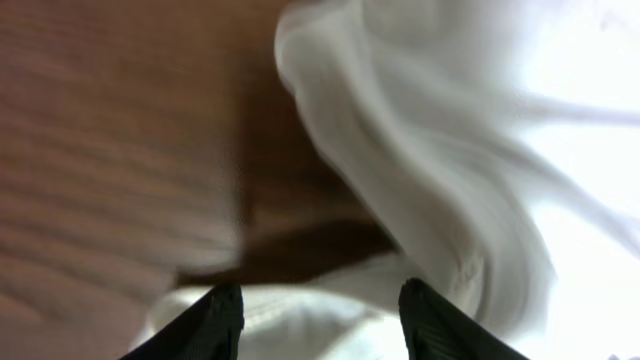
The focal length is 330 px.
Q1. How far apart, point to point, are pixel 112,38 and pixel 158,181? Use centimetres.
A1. Roughly 5.1 cm.

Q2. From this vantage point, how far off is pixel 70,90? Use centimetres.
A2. About 11.1 cm.

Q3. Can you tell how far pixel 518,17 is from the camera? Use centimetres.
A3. 11.3 cm, roughly.

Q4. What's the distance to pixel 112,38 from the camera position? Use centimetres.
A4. Around 10.9 cm.

